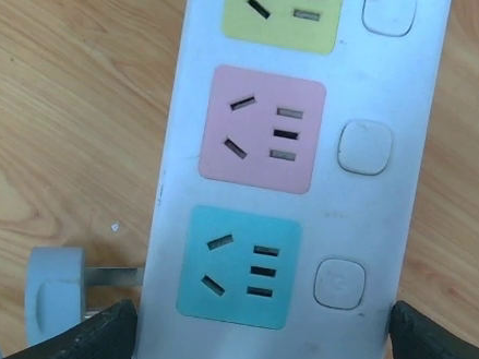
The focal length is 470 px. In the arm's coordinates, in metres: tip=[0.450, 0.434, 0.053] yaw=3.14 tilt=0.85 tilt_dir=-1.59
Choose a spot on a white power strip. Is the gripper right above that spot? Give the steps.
White power strip: pixel (307, 81)
Where the gripper would land: (262, 312)
Error right in the image ≈ 0.013 m
Error up in the image ≈ 0.068 m
Image right, in the arm's axes = (cos(yaw), sin(yaw)) = (cos(3.14), sin(3.14)) = (-1.000, 0.002)
Image up, in the arm's axes = (-sin(yaw), cos(yaw)) = (-0.002, -1.000)
Move = error right × image right + error up × image up = 0.013 × (-1.000, 0.002) + 0.068 × (-0.002, -1.000) = (-0.013, -0.068) m
Goal = tip + move = (0.450, 0.434) + (-0.013, -0.068) = (0.437, 0.366) m
Distance to move = √((-0.013)² + (-0.068)²) = 0.069 m
Lined up (within 0.02 m)? 0.069 ≥ 0.02, so no
